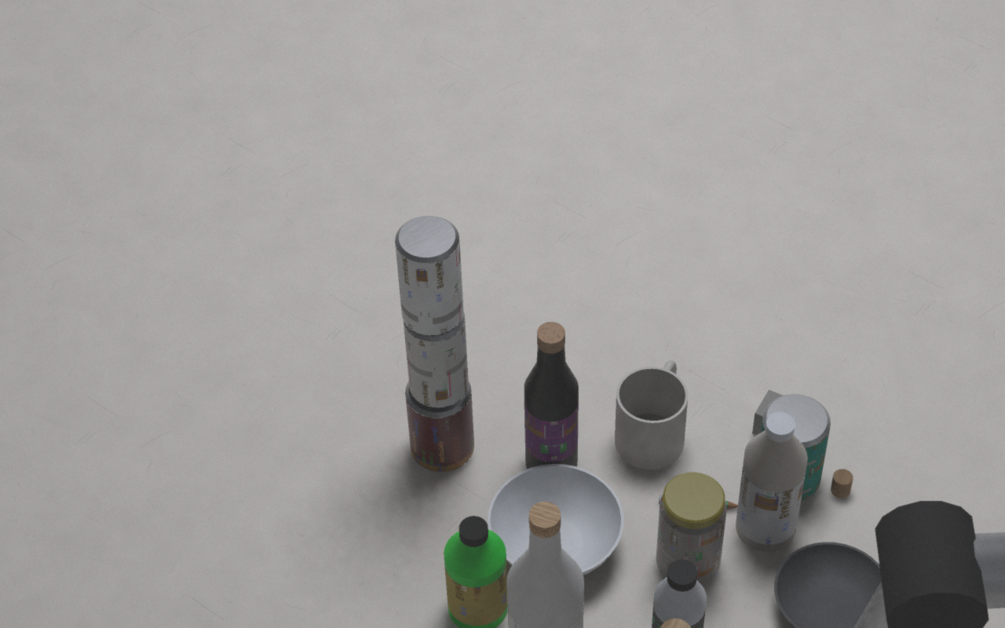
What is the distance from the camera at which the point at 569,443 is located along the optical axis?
2.165m

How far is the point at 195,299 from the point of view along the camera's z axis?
2.403m

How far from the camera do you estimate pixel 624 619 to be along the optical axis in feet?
6.858

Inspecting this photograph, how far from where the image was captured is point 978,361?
7.586 ft

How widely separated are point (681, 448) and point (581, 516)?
149 mm

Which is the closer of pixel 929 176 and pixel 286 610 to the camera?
pixel 286 610

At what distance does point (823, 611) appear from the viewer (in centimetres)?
208.7

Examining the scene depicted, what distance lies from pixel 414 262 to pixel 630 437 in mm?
375

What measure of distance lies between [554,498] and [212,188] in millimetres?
673

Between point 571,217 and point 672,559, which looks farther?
point 571,217

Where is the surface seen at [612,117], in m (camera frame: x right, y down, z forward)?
(0.148, -0.264, 2.599)

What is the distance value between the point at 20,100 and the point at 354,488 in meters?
0.818

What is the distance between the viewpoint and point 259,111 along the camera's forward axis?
8.601ft

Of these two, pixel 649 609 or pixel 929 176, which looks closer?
pixel 649 609

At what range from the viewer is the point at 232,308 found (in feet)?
7.850

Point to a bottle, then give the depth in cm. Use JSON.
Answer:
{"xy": [771, 486], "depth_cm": 205.0}

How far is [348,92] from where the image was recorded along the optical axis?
2.642 meters

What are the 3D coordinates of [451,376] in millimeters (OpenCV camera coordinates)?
(-56, 68, 2105)
